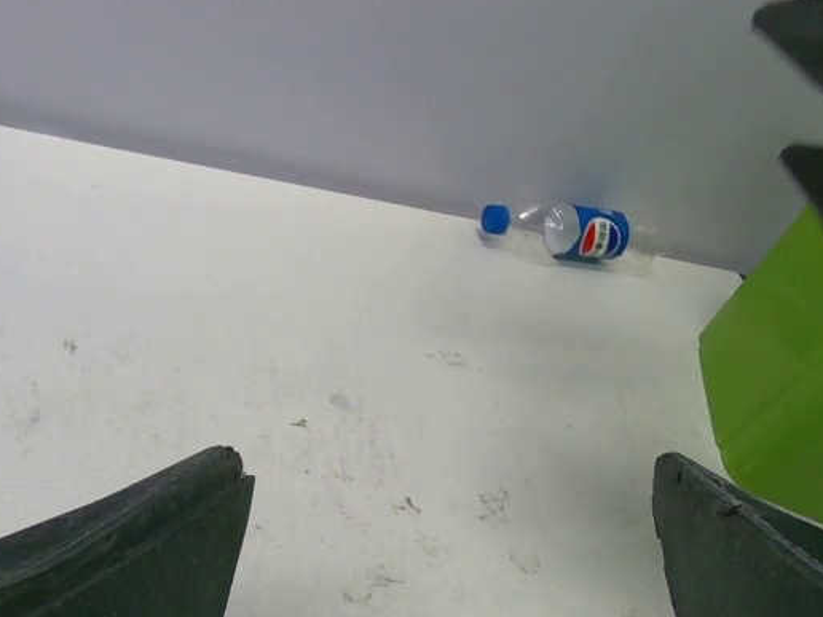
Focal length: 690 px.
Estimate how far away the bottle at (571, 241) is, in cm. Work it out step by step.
Physical size ≈ 5.9 cm
Endpoints: (569, 262), (575, 206)
Apparent size = √((575 − 569)² + (262 − 206)²) = 56 px
Depth = focal length × physical size / apparent size = 690 × 5.9 / 56 = 72.7 cm
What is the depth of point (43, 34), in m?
0.51
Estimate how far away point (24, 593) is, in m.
0.08
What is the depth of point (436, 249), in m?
0.69
